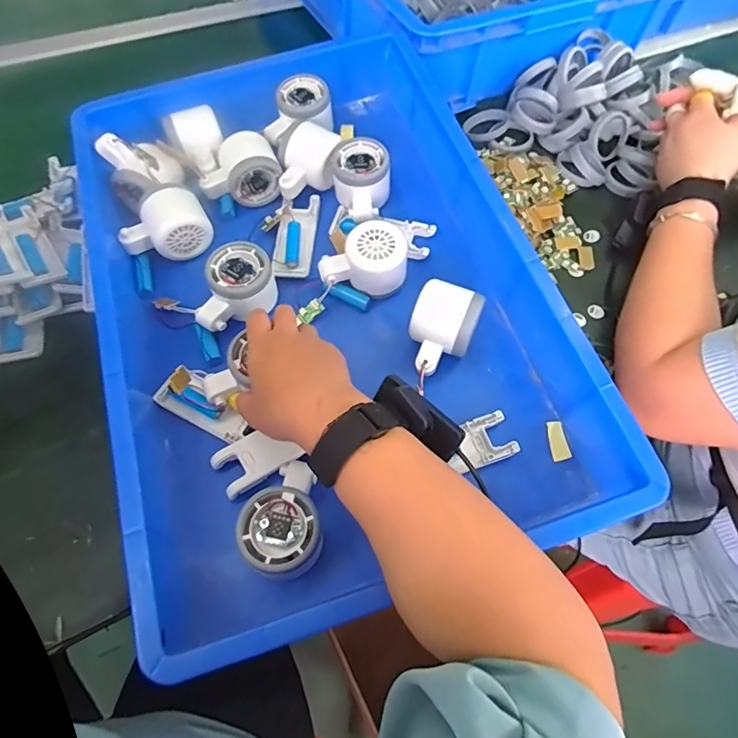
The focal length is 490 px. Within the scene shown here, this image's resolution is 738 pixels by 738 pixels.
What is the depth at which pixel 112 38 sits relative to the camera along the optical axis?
70.7cm

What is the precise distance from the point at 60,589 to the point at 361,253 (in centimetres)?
35.9

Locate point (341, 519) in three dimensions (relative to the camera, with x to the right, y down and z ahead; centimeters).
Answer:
(-2.1, 11.8, 38.6)

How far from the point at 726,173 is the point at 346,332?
1.304ft

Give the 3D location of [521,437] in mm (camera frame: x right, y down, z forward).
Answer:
(133, 60, 430)

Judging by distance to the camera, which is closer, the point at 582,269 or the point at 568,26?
the point at 582,269

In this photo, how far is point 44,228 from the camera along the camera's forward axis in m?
0.492

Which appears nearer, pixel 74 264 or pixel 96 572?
pixel 96 572

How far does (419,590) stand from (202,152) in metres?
0.479

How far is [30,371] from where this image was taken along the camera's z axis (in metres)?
0.450

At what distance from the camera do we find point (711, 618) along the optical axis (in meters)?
0.546

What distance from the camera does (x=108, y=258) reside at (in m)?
0.456

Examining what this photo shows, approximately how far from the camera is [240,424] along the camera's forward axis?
0.430 m

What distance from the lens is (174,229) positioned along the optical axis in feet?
1.516

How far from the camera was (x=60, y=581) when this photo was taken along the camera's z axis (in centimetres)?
36.7

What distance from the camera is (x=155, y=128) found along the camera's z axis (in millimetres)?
546

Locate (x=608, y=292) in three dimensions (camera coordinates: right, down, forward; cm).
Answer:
(25.7, -8.3, 52.9)

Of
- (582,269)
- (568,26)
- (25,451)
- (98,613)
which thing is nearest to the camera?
(98,613)

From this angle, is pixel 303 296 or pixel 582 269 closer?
pixel 303 296

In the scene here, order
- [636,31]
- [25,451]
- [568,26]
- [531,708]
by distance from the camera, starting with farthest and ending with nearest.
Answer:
[636,31], [568,26], [25,451], [531,708]

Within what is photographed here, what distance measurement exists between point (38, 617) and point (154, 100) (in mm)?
499

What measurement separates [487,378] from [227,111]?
0.420m

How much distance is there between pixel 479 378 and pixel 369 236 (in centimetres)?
16.5
